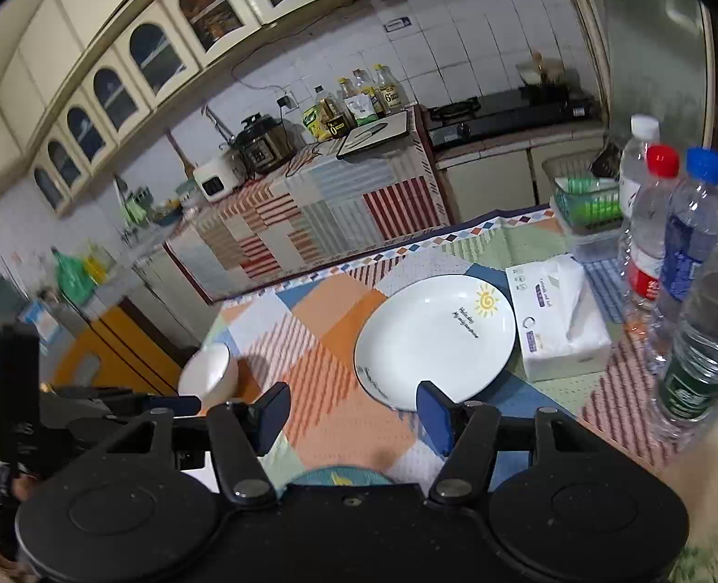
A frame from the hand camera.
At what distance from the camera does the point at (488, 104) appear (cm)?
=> The point at (488, 104) sits about 118.3 centimeters away.
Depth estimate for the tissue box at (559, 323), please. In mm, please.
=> About 298 millimeters.
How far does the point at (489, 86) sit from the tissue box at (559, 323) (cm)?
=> roughly 143.6 centimeters
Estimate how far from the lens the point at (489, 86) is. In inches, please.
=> The depth is 50.4 inches.
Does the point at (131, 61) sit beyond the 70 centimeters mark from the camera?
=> yes
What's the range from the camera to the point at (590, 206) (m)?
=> About 0.342 meters.
